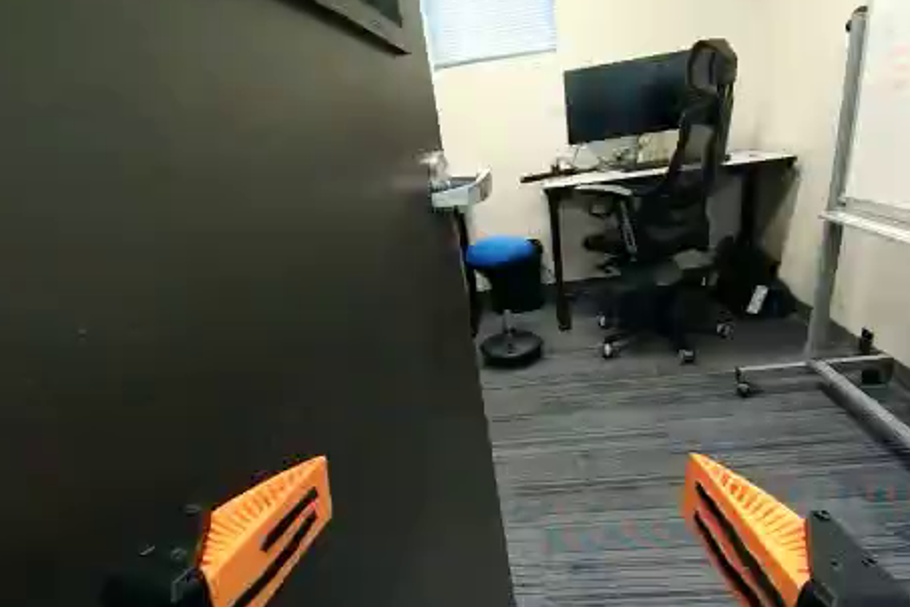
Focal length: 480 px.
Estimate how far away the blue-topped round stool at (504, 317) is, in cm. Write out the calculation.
Physical span ≈ 62.2 cm
Edge pixels: (504, 236), (504, 366)
Span in pixels = 366 - 236 = 130 px
Distance from the camera = focal length · physical span / span in pixels = 480 · 62.2 / 130 = 229.7 cm
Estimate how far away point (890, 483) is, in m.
1.37
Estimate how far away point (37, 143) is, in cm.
14.2
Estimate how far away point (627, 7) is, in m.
2.53
